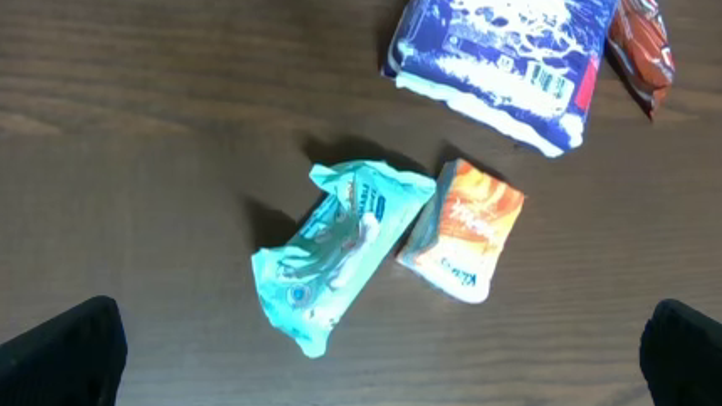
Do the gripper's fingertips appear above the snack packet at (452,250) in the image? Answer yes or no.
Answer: No.
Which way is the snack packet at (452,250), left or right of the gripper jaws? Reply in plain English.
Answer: The lateral correction needed for the snack packet at (452,250) is to the right.
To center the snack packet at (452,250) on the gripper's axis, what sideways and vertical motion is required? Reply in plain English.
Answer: The sideways and vertical offset from the gripper's axis to the snack packet at (452,250) is 4.2 centimetres right and 12.7 centimetres down.
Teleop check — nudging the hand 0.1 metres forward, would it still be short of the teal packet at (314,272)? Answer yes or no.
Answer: Yes
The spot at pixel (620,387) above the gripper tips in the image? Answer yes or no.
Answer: No.
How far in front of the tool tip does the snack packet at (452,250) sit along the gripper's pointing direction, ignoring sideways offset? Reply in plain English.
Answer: The remaining forward travel before the fingers are even with the snack packet at (452,250) is 18.6 centimetres.
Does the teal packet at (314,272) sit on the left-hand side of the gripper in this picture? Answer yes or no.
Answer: Yes
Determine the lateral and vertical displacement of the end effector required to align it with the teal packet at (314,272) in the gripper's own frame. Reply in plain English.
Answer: To line the gripper up with the teal packet at (314,272) in its own frame, it should move 3.5 centimetres left and 12.4 centimetres down.
